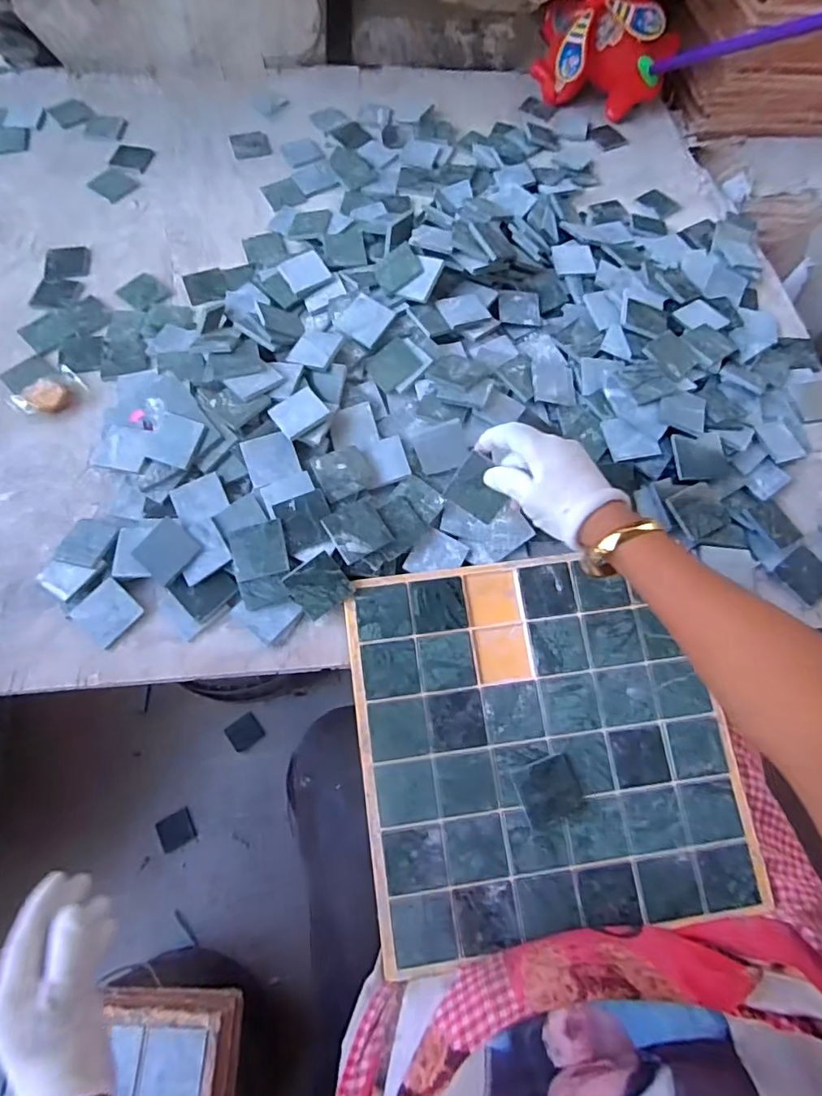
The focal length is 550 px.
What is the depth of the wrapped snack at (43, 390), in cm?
63.2
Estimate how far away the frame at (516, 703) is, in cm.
49.1
